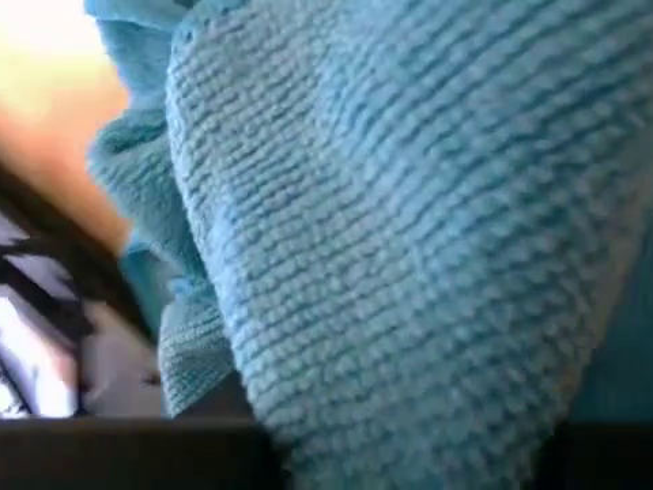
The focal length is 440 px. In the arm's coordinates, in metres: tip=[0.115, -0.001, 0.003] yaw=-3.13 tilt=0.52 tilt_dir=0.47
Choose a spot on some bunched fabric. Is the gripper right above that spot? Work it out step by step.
Bunched fabric: at (263, 355)
Spot straight below the gripper: (362, 285)
Error right in the image ≈ 0.004 m
Error up in the image ≈ 0.029 m (measured in the arm's xy plane; from this camera angle, the point appears below the landing spot)
Image right, in the arm's axes = (cos(yaw), sin(yaw)) = (cos(-3.13), sin(-3.13)) = (-1.000, -0.012)
Image up, in the arm's axes = (-sin(yaw), cos(yaw)) = (0.012, -1.000)
Move = error right · image right + error up · image up = 0.004 · (-1.000, -0.012) + 0.029 · (0.012, -1.000) = (-0.004, -0.029) m
Target = tip + move = (0.115, -0.001) + (-0.004, -0.029) = (0.111, -0.030) m
Length of the move = √((-0.004)² + (-0.029)²) = 0.029 m
Lined up (within 0.02 m)? 0.029 ≥ 0.02, so no
